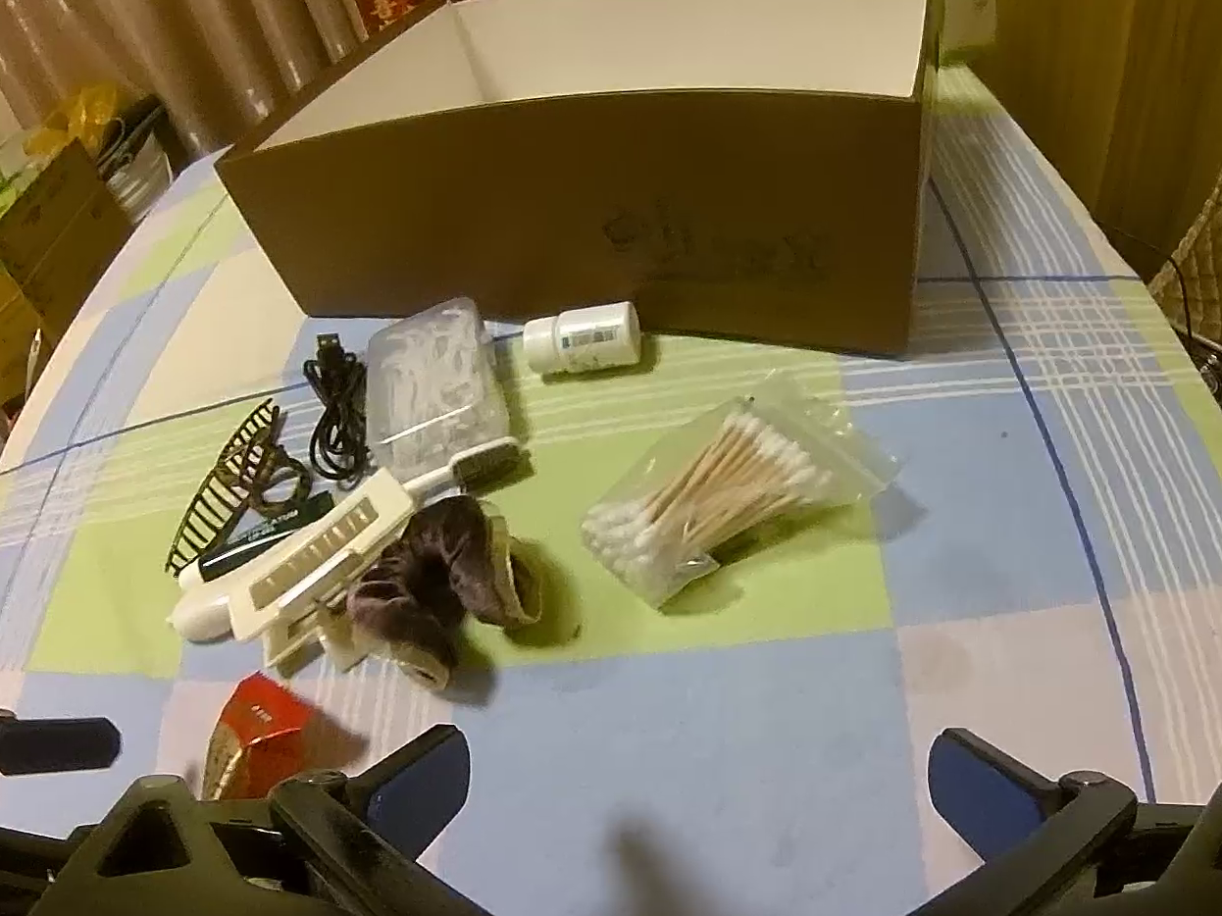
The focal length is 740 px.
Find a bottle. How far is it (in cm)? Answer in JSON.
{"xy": [588, 338], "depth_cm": 29.5}
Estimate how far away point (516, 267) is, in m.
0.30
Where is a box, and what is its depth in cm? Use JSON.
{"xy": [697, 139], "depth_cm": 22.7}
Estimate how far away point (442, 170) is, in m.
0.26
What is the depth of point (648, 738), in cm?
22.0
